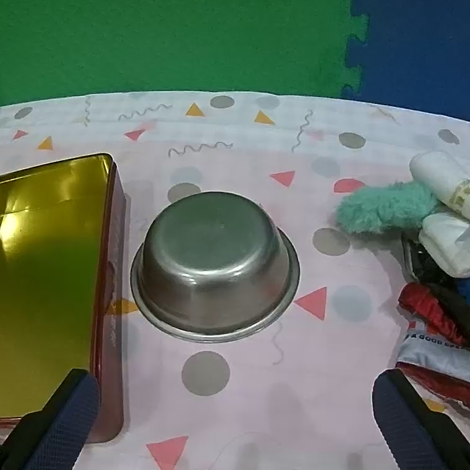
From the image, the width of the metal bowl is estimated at 11.2 centimetres.
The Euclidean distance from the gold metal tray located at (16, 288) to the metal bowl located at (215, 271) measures 17.8 centimetres.
